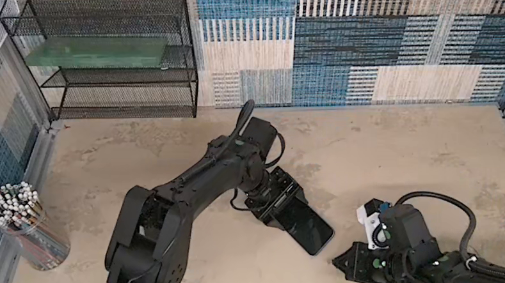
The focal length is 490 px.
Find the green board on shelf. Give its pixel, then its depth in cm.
(62, 52), 99.6 cm
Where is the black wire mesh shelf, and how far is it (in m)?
(89, 41), 1.085 m
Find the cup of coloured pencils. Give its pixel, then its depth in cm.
(42, 244), 91.2 cm
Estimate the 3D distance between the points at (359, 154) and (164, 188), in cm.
62.1
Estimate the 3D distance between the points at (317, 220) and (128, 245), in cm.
45.5
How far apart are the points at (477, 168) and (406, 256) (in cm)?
50.4
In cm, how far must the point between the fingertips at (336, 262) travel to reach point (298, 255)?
9.9
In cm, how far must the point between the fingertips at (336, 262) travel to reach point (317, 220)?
10.0
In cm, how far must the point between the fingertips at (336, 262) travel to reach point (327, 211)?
15.6
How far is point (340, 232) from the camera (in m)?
1.01
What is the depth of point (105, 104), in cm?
125.3
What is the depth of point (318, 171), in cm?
111.8
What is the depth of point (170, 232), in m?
0.61
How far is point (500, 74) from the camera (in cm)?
120.8
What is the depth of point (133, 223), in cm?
62.8
